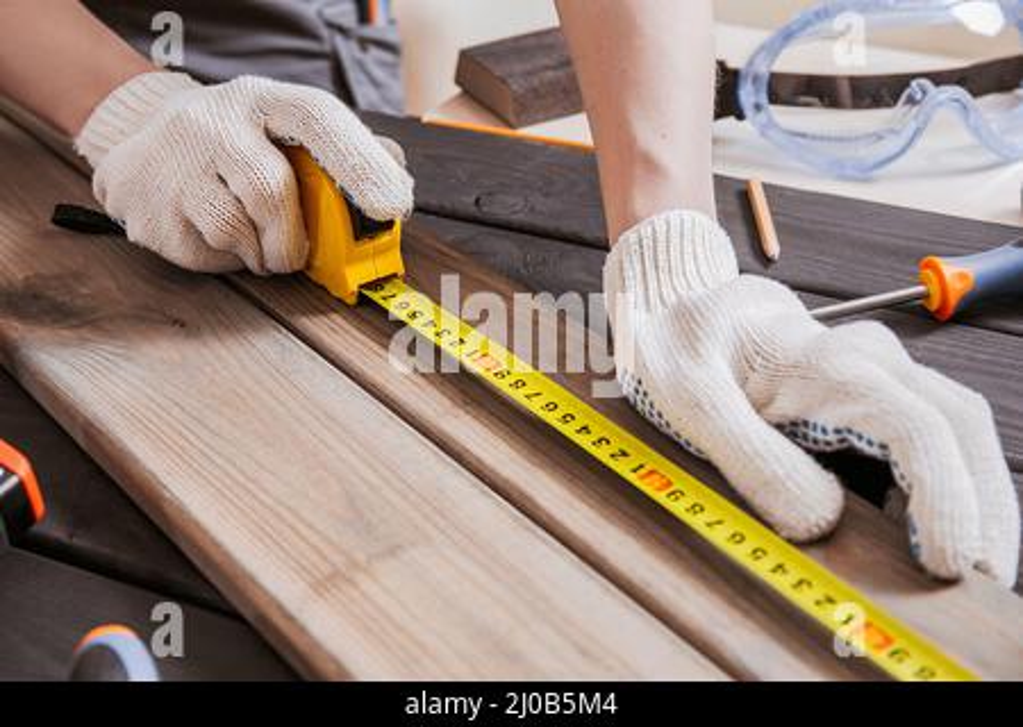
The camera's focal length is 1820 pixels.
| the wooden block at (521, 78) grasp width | 0.075 meters. |
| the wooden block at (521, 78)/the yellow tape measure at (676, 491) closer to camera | The yellow tape measure. |
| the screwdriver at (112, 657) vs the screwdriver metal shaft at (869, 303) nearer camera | The screwdriver. |
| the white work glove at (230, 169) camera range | 0.856 meters. |
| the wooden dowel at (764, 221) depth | 0.965 meters. |
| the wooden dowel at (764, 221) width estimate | 0.010 meters. |
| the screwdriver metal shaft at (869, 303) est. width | 0.006 meters. |
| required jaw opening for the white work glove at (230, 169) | 0.091 meters. |
